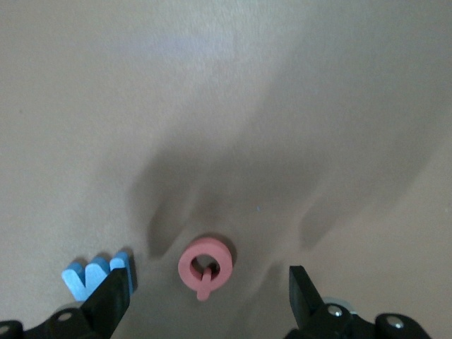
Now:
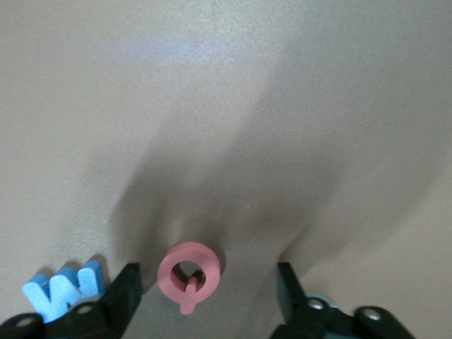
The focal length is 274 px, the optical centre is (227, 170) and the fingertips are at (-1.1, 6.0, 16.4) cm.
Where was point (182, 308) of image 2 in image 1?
[198, 295]
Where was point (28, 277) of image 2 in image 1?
[65, 265]
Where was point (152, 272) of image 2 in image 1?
[172, 263]
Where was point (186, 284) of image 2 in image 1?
[202, 274]
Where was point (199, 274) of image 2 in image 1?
[214, 265]
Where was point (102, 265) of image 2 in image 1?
[130, 256]
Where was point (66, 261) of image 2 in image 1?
[98, 252]
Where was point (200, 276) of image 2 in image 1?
[214, 267]
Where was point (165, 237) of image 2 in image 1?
[183, 232]
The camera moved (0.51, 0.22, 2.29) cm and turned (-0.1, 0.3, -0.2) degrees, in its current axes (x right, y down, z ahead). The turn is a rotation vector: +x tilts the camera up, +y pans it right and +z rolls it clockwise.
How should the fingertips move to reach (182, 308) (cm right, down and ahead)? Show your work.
In image 1: (198, 295)
Lens distortion: small
With the camera's turn undone = (198, 295) rotated by (0.1, -0.3, 0.2) degrees = (196, 294)
Shift in x = 196 - 182 = 14 px
Pixels from centre = 196 - 227 = -31 px
Depth = (focal length · move right - pixels from centre · move ahead) / shift = (274 · 0.51 - (-31) · 2.29) / 14 = (139.74 - (-70.99)) / 14 = 210.73 / 14 = 15.1 cm
Right of the camera = (x - centre x) · depth / focal length = (182 - 227) · 15.1 / 274 = -2.5 cm
Down from the camera = (y - centre y) · depth / focal length = (308 - 170) · 15.1 / 274 = 7.6 cm
From the fingertips = (right, down, depth) - fingertips = (-2.5, 7.6, 15.1) - (-1.1, 6.0, 16.4) = (-1.4, 1.6, -1.3) cm
Is that point where the fingertips would close? maybe
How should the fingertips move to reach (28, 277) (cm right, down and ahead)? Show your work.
In image 1: (65, 265)
Lens distortion: small
With the camera's turn undone = (65, 265) rotated by (0.1, -0.3, 0.2) degrees = (63, 264)
Shift in x = 63 - 28 = 35 px
Pixels from centre = 63 - 227 = -164 px
Depth = (focal length · move right - pixels from centre · move ahead) / shift = (274 · 0.51 - (-164) · 2.29) / 35 = (139.74 - (-375.56)) / 35 = 515.3 / 35 = 14.7 cm
Right of the camera = (x - centre x) · depth / focal length = (28 - 227) · 14.7 / 274 = -10.7 cm
Down from the camera = (y - centre y) · depth / focal length = (277 - 170) · 14.7 / 274 = 5.7 cm
From the fingertips = (right, down, depth) - fingertips = (-10.7, 5.7, 14.7) - (-1.1, 6.0, 16.4) = (-9.6, -0.3, -1.7) cm
Is that point where the fingertips would close? no
